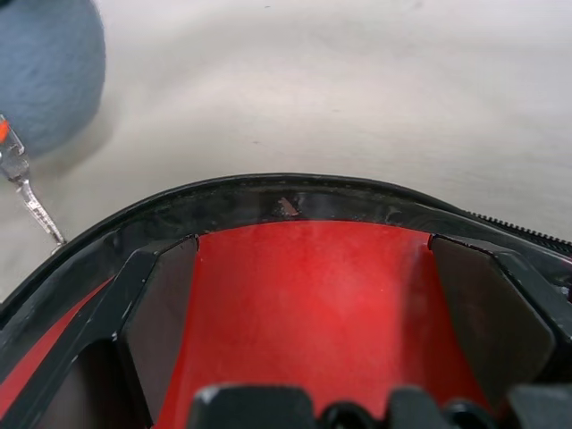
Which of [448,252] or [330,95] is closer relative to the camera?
[448,252]

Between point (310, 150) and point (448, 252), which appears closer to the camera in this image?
point (448, 252)

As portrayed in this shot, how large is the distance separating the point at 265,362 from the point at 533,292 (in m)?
0.062

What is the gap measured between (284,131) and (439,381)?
132 millimetres

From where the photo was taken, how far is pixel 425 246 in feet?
0.344

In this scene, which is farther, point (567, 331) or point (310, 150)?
point (310, 150)

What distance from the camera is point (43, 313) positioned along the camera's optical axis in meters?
0.107

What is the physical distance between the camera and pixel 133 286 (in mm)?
65

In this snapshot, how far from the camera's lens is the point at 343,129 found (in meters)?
0.175

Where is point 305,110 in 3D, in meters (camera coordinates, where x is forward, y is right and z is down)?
(0.187, 0.010, -0.057)

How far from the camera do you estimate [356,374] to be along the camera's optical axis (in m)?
0.087

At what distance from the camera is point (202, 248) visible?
110 mm

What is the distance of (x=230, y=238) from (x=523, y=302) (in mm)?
79

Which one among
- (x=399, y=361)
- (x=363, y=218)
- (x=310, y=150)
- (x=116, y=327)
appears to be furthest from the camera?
(x=310, y=150)

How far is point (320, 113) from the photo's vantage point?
18.5 cm

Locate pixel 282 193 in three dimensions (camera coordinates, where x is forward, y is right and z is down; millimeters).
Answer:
(122, -1, -8)

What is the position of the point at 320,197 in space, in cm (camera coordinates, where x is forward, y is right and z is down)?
(12.2, 1.2, -0.6)

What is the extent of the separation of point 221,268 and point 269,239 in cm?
1.8

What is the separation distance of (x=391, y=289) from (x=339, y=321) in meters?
0.018

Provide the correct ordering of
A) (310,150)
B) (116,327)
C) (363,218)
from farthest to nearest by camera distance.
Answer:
(310,150)
(363,218)
(116,327)

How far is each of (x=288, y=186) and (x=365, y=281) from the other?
0.142ft

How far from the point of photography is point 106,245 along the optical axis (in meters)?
0.117

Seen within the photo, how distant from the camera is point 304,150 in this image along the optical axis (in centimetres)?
16.9
